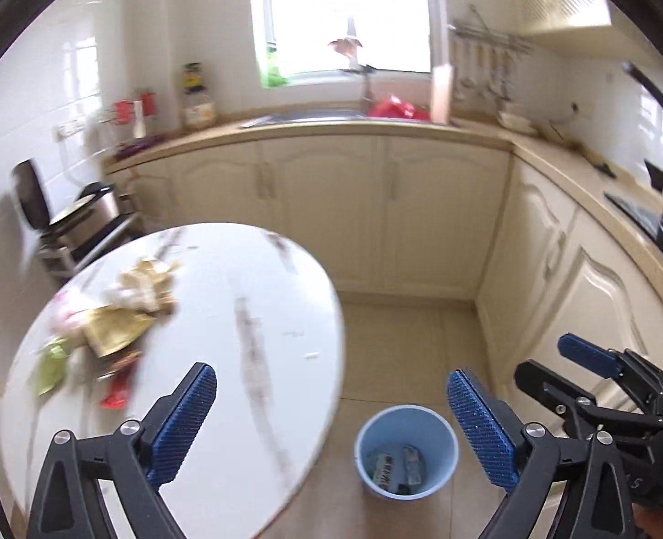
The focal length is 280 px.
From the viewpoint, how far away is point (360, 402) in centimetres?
86.1

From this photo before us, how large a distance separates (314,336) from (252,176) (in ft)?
2.603

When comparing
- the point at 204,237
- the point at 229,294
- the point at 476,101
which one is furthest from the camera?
the point at 476,101

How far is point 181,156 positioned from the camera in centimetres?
86.8

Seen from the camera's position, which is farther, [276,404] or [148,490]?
[276,404]

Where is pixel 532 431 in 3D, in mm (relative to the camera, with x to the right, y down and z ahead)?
(60, 47, 59)

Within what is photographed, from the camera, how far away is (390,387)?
2.944 ft

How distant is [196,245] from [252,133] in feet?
1.914

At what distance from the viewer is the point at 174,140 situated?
37.30 inches

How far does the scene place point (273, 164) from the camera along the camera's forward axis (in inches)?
33.94

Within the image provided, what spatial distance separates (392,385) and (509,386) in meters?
0.407

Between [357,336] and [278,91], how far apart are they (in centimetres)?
115.8

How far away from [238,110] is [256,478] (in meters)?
1.479

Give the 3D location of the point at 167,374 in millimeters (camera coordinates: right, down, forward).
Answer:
(-139, 87, 204)

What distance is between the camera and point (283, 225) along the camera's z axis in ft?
3.287

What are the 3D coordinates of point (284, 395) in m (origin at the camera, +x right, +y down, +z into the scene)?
(-0.033, 0.089, 0.189)

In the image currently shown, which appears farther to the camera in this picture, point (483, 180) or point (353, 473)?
point (483, 180)

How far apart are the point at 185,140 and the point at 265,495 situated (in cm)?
110.6

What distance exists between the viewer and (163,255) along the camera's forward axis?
1.181 ft

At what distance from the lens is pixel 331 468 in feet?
2.245

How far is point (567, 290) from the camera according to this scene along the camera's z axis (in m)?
0.502

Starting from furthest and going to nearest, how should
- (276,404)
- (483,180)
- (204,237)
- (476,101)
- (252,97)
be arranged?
(252,97)
(476,101)
(483,180)
(204,237)
(276,404)

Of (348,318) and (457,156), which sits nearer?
(457,156)
